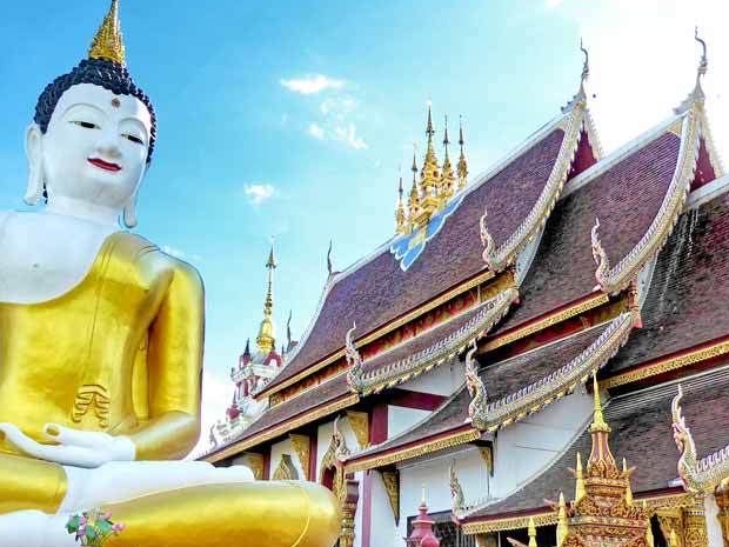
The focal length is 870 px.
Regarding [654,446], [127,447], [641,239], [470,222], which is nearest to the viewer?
[127,447]

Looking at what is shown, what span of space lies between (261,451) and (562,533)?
917 cm

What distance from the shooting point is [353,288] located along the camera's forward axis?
50.8 feet

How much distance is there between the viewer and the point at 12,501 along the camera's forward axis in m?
4.17

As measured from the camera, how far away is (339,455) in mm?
10725

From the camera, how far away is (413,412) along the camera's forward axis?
1048cm

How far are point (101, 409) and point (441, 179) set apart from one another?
10.7 m

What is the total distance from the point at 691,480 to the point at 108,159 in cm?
460

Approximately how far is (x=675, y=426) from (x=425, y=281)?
599 centimetres

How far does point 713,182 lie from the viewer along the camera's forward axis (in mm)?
10097

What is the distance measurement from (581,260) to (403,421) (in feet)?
9.27

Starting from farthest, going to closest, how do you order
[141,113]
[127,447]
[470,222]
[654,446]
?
[470,222], [654,446], [141,113], [127,447]

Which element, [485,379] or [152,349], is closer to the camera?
[152,349]

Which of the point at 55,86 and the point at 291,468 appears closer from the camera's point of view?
the point at 55,86

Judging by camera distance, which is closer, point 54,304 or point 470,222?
point 54,304

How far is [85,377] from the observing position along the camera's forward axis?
4.91 meters

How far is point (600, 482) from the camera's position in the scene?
557 centimetres

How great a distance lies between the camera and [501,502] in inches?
306

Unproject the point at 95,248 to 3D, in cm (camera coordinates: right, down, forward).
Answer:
(-155, -14, 508)

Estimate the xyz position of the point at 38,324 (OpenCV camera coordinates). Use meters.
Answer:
(-1.82, 0.29, 4.91)

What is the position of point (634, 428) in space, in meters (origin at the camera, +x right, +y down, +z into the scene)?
(2.51, 1.45, 8.07)

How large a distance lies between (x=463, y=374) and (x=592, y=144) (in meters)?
3.88

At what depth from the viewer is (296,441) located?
1245 centimetres
